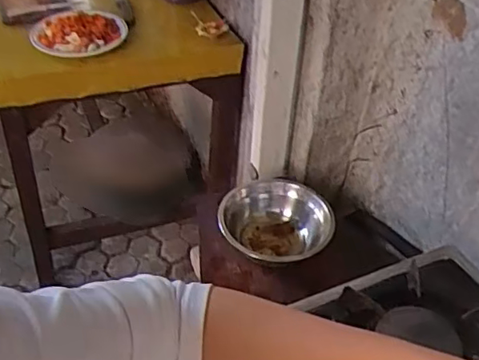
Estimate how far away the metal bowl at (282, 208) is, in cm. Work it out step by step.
Endpoints: (217, 221), (336, 221)
Physical size ≈ 20.2 cm
Size in the image = 336 - 217 = 119 px
Focal length ≈ 580 px
Distance from the camera = focal length × physical size / size in the image = 580 × 20.2 / 119 = 98.5 cm
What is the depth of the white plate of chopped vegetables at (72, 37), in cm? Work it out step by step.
Endpoints: (29, 34), (128, 34)
Physical size ≈ 23.1 cm
Size in the image = 128 - 29 = 99 px
Distance from the camera = focal length × physical size / size in the image = 580 × 23.1 / 99 = 135.3 cm
